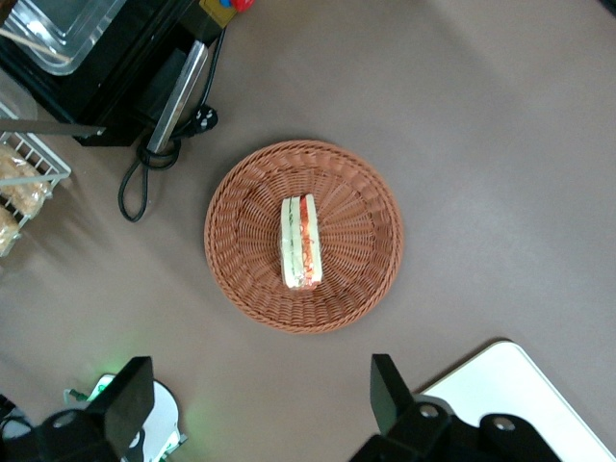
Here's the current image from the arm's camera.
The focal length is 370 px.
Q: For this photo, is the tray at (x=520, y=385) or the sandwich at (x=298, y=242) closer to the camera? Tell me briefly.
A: The sandwich, I think.
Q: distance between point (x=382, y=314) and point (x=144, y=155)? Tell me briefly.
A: Close to 462 mm.
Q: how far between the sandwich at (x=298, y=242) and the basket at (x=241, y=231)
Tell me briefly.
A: Estimated: 126 mm.
